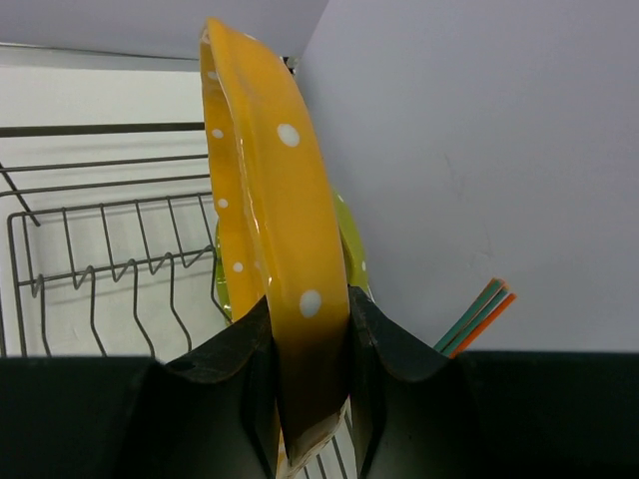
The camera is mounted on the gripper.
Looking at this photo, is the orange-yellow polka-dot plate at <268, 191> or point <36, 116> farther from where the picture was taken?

point <36, 116>

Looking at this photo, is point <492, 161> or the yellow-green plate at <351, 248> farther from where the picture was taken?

point <492, 161>

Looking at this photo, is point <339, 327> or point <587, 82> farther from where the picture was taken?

point <587, 82>

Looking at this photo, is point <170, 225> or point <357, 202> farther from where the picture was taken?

point <357, 202>

